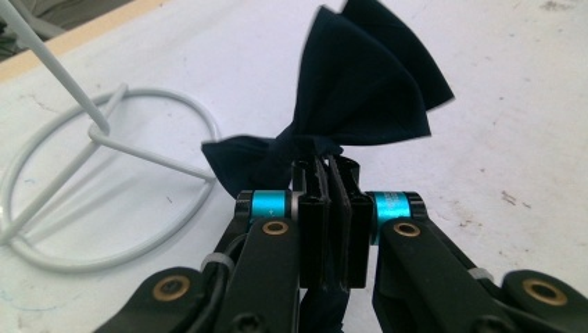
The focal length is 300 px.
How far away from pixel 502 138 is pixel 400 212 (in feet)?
0.54

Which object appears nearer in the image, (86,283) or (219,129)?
(86,283)

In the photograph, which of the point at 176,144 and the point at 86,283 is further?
the point at 176,144

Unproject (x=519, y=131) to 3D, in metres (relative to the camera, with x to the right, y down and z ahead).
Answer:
(0.153, -0.024, 0.203)

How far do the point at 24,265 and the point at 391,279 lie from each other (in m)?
0.20

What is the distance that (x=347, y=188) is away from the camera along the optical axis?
0.295ft

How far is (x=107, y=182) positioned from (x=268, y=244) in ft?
0.57

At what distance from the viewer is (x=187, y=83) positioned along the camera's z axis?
24.0 centimetres

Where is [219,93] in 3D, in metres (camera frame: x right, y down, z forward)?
(-0.058, -0.057, 0.233)

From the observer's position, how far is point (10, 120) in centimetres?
22.6

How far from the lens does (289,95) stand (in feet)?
0.75

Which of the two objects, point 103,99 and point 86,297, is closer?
point 86,297

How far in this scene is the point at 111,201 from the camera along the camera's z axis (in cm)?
18.6

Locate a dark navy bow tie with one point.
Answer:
(361, 89)

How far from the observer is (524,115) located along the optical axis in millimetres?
210

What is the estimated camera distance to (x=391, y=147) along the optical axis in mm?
200

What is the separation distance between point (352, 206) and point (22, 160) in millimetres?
235

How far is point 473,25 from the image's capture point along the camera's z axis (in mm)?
268
